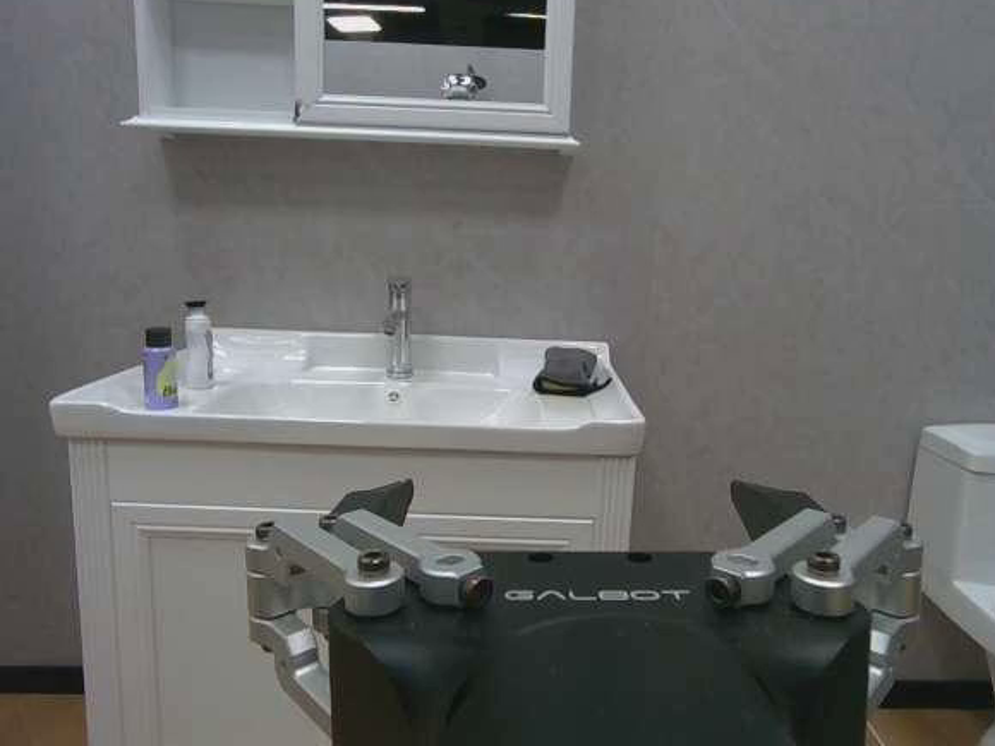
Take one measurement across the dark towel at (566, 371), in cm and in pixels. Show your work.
Physical size ≈ 12.8 cm
Opposite edges: (539, 371), (609, 371)
Size in the image = 609 - 539 = 70 px
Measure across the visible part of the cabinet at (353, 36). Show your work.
Physical size ≈ 74.8 cm
Opposite edges: (136, 36), (573, 36)
Size in the image = 573 - 136 = 437 px
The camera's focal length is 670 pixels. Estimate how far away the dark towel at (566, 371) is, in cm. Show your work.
Distance = focal length × physical size / size in the image = 670 × 12.8 / 70 = 122.5 cm
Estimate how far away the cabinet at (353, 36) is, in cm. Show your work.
Distance = focal length × physical size / size in the image = 670 × 74.8 / 437 = 114.7 cm
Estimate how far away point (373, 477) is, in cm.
90.0
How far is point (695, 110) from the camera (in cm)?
128.1
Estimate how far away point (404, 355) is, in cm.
126.6
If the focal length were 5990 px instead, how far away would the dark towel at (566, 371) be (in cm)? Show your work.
Distance = focal length × physical size / size in the image = 5990 × 12.8 / 70 = 1095.3 cm
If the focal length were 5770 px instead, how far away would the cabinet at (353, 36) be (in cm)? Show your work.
Distance = focal length × physical size / size in the image = 5770 × 74.8 / 437 = 987.6 cm
